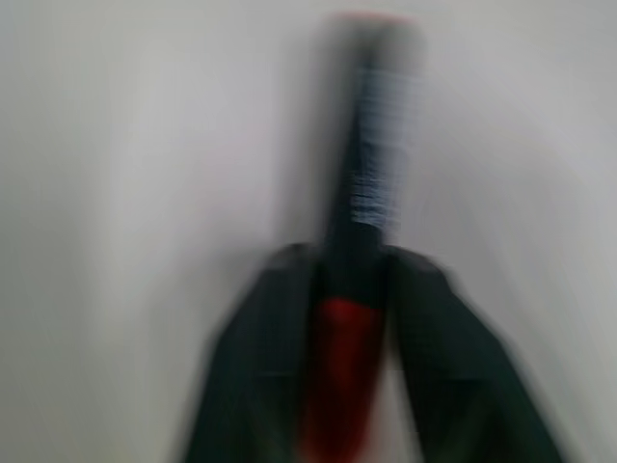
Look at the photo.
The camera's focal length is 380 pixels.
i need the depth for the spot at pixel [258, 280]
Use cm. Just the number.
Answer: 8
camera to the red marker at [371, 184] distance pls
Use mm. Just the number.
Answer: 92
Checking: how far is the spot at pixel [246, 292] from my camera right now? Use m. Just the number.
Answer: 0.07
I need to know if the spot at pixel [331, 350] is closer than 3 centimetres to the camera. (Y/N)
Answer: N
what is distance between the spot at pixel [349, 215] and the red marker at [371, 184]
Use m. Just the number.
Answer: 0.01
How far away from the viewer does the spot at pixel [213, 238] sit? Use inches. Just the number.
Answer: 4
